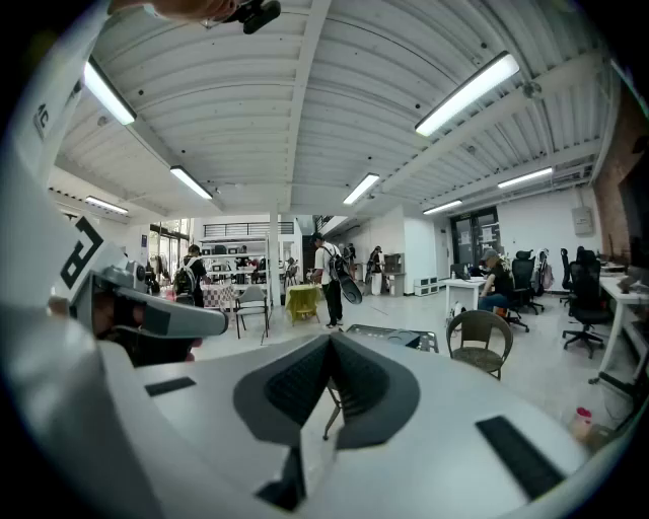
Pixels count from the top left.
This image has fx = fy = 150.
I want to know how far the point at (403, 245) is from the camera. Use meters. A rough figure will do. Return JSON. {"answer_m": 4.42}
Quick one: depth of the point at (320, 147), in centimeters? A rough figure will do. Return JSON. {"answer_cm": 208}
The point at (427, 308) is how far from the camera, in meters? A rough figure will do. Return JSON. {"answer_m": 3.01}
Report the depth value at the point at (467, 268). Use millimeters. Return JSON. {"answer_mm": 2316}
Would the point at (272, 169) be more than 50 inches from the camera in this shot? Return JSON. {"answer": true}
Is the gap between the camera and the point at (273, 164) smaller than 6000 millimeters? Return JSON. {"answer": true}
